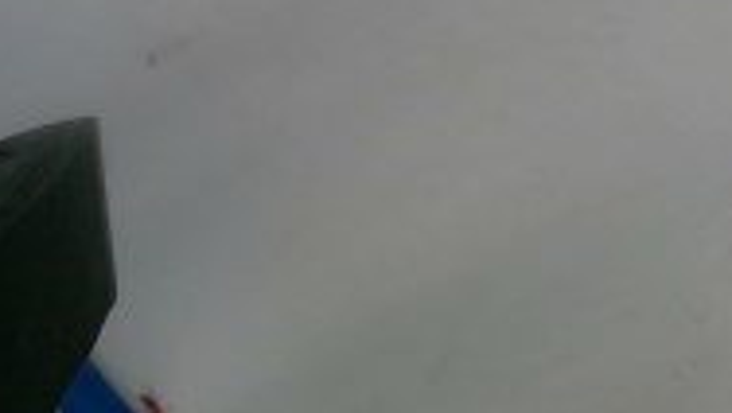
### Estimate the true distance between point (x=223, y=83) and point (x=628, y=72). Roughly is fine.
0.10 m.

### From where this photo was taken, how far away is point (x=628, y=72)? Roughly is fine.
0.20 m.

### Is the gap between the camera and point (x=223, y=83) smaller than 0.1 m?
No.

### Which has the larger distance to the camera, point (x=68, y=321) or point (x=360, y=25)?
Point (x=360, y=25).

### How far is point (x=360, y=25) away from point (x=297, y=75)? Roughly is fine.
0.02 m.

### Depth reading at point (x=367, y=173)? Roughly is fine.
0.21 m.

### quick q: point (x=181, y=344) under 0.092 m from the cam?
No.

